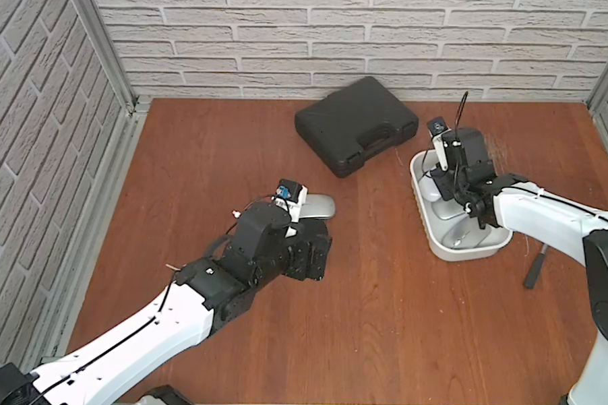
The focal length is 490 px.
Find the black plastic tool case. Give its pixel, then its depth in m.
(346, 127), 1.112 m
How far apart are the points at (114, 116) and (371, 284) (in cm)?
76.6
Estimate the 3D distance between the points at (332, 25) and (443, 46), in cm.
26.6
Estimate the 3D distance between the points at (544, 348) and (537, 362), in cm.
2.8
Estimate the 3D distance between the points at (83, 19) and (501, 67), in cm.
95.8
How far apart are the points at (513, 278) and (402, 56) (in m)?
0.552
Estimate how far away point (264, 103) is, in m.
1.228
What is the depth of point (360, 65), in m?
1.188
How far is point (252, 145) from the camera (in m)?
1.145
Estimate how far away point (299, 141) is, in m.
1.147
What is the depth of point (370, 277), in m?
0.939
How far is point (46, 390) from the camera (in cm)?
42.7
